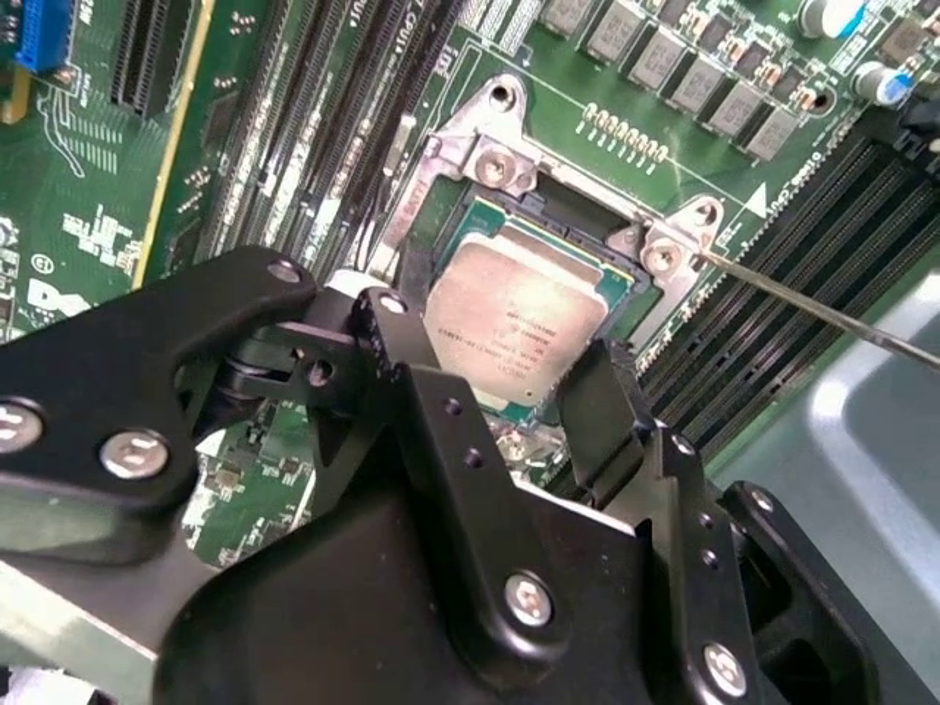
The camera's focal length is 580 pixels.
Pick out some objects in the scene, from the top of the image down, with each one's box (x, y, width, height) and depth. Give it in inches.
blue connector: [15, 0, 58, 72], 4.3 in
green motherboard: [0, 0, 940, 565], 5.1 in
black memory slot: [282, 0, 128, 258], 4.7 in
black memory slot: [197, 0, 94, 261], 5.4 in
black memory slot: [275, 0, 105, 251], 5.4 in
black memory slot: [238, 1, 107, 243], 4.5 in
black memory slot: [323, 1, 140, 269], 4.5 in
cylindrical capacitor: [852, 62, 62, 45], 4.6 in
black memory slot: [642, 112, 298, 346], 5.4 in
metal CPU socket: [424, 201, 209, 210], 5.7 in

